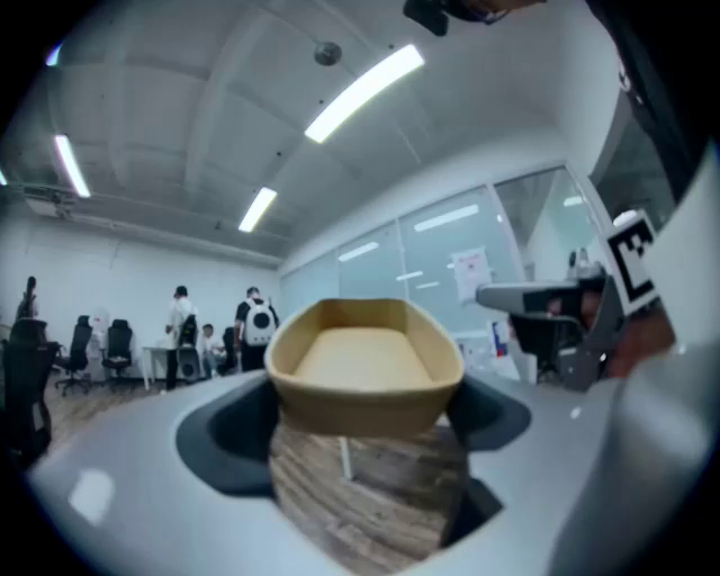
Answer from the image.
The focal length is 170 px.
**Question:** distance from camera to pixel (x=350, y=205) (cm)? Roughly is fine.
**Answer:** I'd say 252 cm.

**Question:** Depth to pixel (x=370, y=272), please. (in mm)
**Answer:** Approximately 2103 mm.

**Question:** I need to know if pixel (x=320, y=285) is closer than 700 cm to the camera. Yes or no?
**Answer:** Yes.

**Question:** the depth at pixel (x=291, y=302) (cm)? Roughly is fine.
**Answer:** Roughly 325 cm from the viewpoint.

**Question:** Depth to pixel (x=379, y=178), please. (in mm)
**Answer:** The depth is 2215 mm.

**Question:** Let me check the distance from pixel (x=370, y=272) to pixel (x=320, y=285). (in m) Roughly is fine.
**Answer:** Just about 1.01 m.

